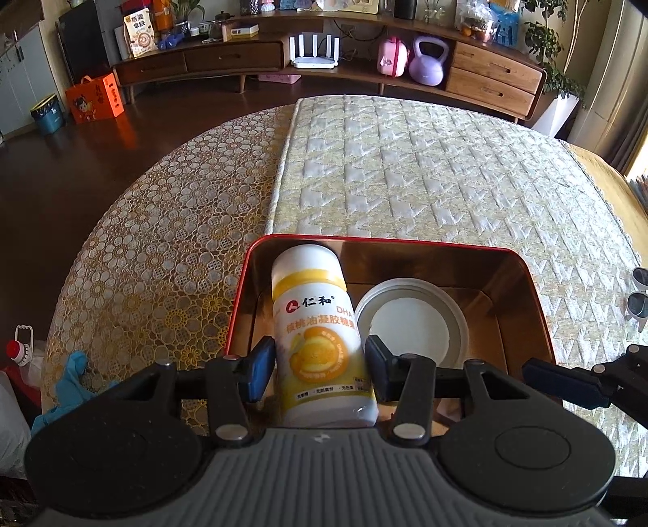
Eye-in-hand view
Question: What is the distance between the camera and pixel column 347, row 195, in mm? Leave out the unit.
Answer: 288

Question: Quick one: depth of pixel column 152, row 71, in mm? Leave out the unit.
Answer: 1319

Question: Give me the range from the camera to the red tin box at pixel column 508, row 297. Use mm. Leave out the unit.
Answer: 187

Question: Tell me if pixel column 127, row 296 is beyond 400 mm from the camera.
Answer: No

Question: Quick sanity check: pixel column 72, row 247 more than 2000 mm out from the camera?
Answer: No

